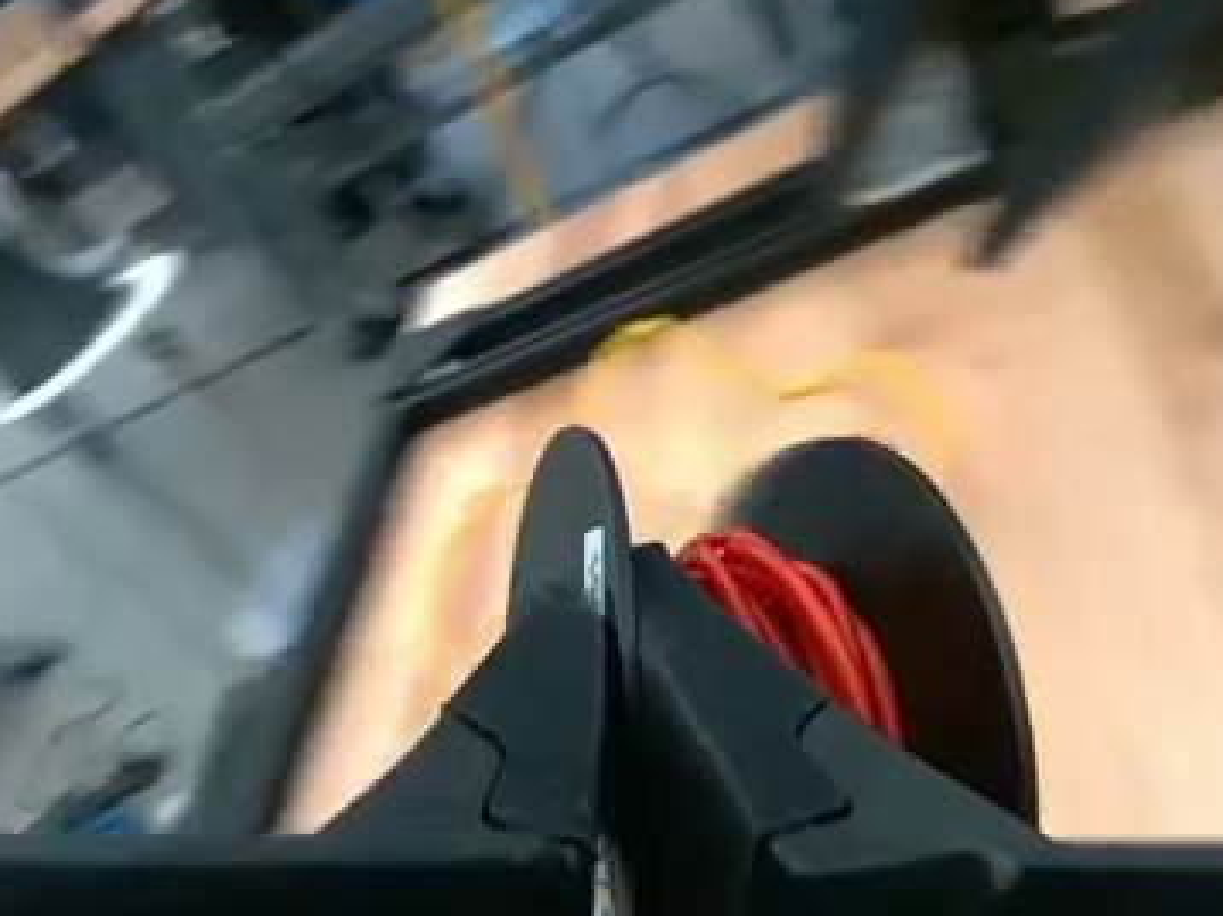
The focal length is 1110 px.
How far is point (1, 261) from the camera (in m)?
1.683
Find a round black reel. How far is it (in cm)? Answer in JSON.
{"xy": [842, 507], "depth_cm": 13.2}
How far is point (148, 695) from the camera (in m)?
2.149
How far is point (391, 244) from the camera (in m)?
3.088
